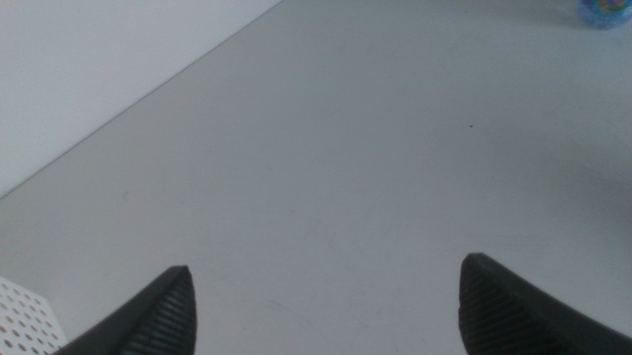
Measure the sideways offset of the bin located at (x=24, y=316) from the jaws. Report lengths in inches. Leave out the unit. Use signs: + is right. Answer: -11.2
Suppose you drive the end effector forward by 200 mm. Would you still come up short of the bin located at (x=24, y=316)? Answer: yes
